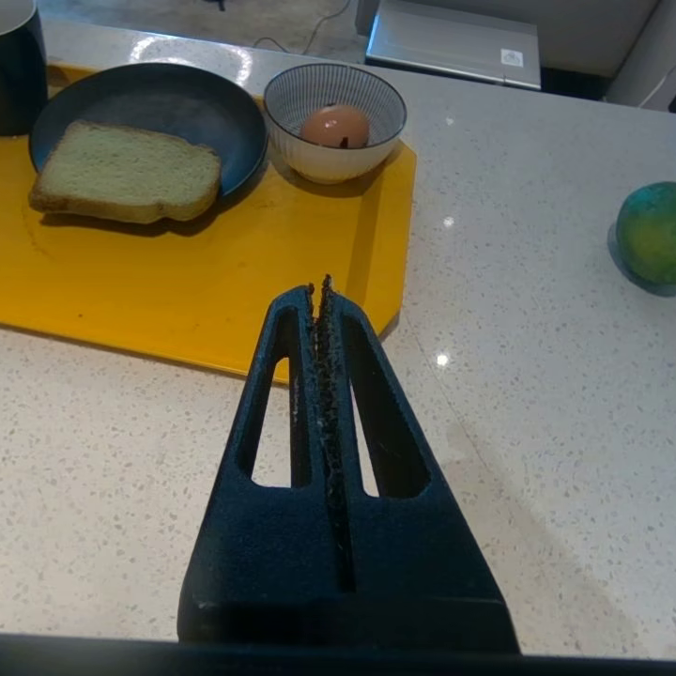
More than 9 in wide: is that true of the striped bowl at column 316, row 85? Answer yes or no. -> No
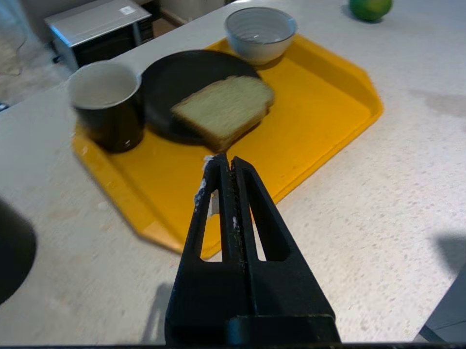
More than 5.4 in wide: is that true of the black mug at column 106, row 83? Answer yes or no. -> No
